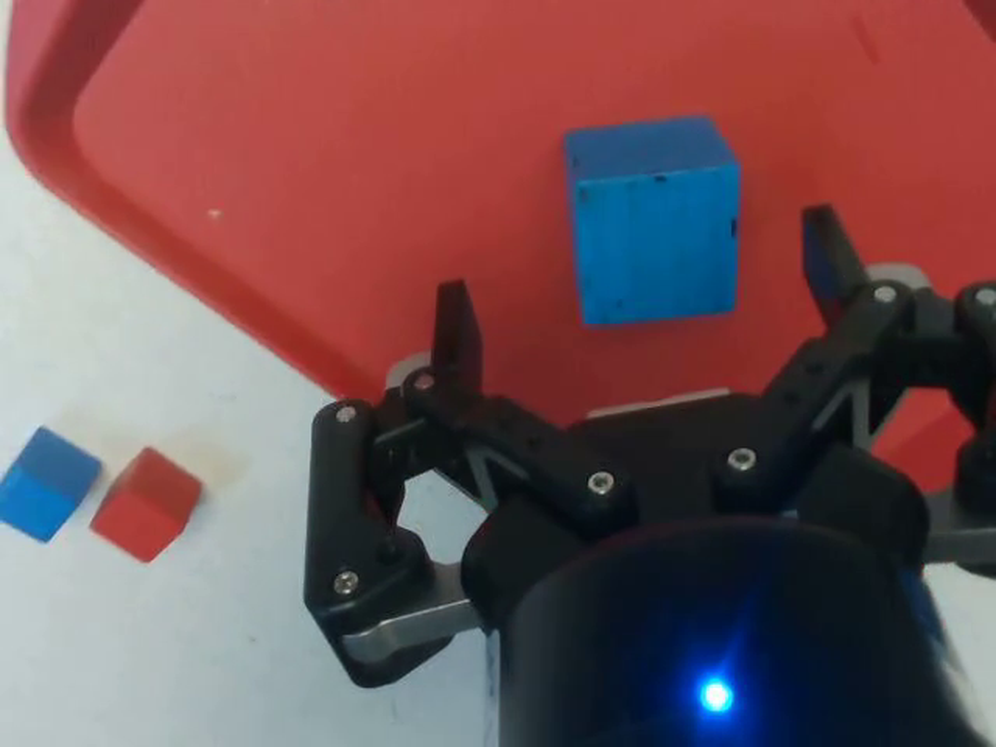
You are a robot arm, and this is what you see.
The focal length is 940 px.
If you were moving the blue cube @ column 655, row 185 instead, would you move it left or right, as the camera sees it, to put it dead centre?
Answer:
left
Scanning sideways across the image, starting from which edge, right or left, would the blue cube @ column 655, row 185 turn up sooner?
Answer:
right
